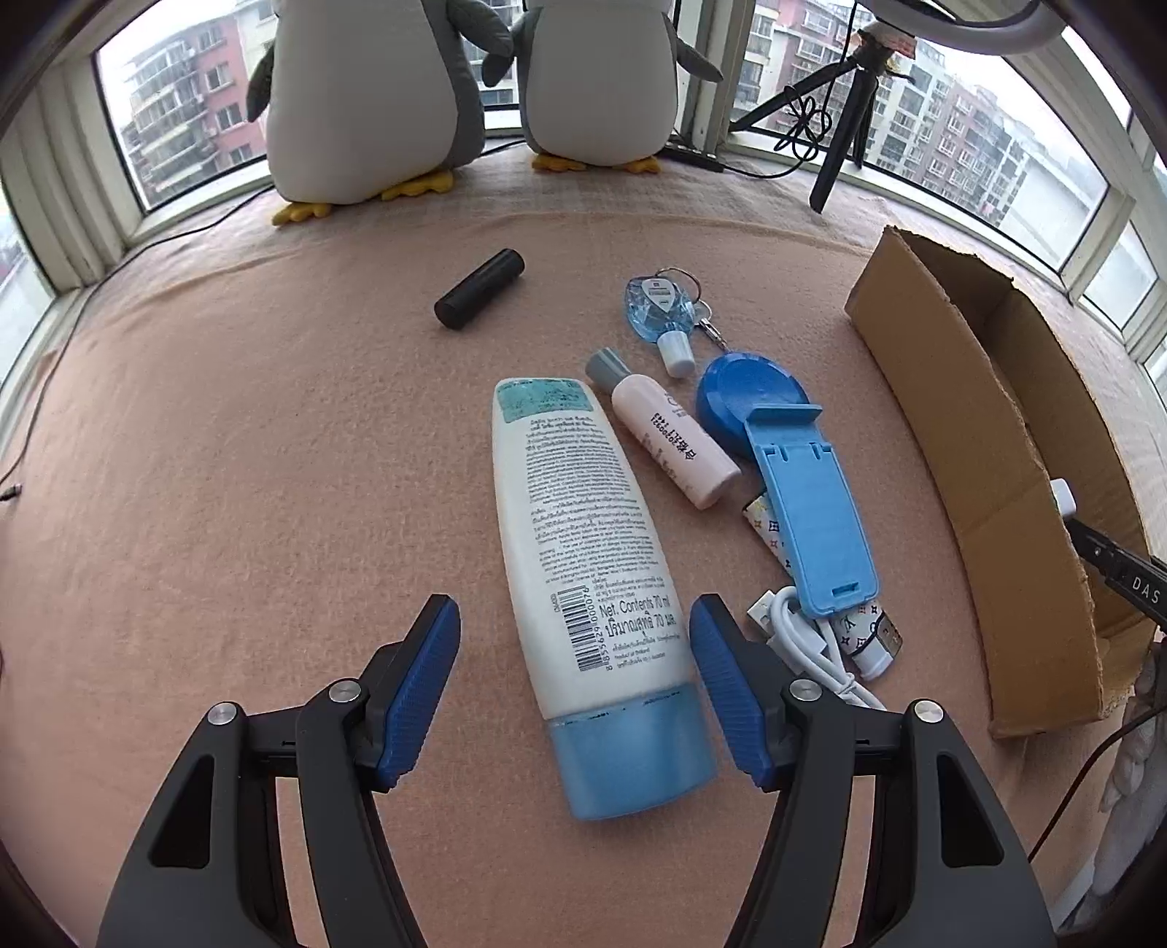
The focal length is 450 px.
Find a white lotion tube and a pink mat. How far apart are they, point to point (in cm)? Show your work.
White lotion tube: at (584, 562), depth ≈ 11.3 cm
Pink mat: at (256, 473), depth ≈ 15.2 cm
Gap in the image plane ≈ 13.6 cm
Depth gap = 15.2 − 11.3 = 3.9 cm
Total distance = √(gap in the image plane² + depth gap²) = √(13.6² + 3.9²) = 14.1 cm
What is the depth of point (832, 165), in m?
0.260
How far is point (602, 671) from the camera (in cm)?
10.0
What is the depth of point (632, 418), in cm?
15.7
